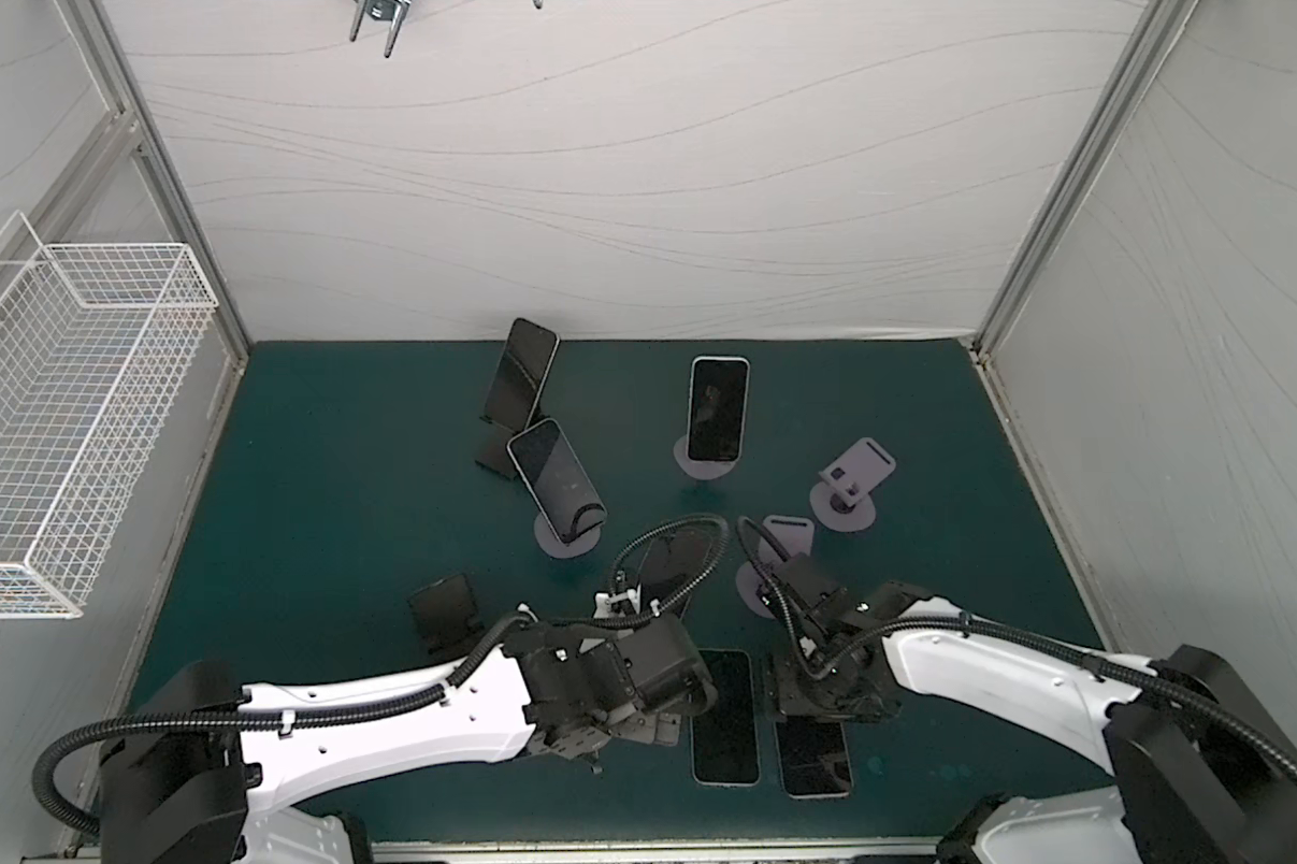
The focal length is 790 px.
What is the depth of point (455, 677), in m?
0.50
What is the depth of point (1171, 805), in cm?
43.8
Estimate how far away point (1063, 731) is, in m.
0.51
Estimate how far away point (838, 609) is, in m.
0.71
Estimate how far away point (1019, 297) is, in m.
1.18
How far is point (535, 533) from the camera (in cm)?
102.3
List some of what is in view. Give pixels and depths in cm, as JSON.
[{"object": "pink-edged phone", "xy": [658, 562], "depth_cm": 99.0}, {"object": "teal-edged phone", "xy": [723, 754], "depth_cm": 87.3}, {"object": "purple stand front", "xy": [844, 500], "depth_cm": 99.6}, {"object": "phone on back-centre purple stand", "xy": [543, 452], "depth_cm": 94.9}, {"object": "black stand", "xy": [442, 608], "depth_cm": 84.3}, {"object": "white wire basket", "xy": [20, 393], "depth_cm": 74.3}]
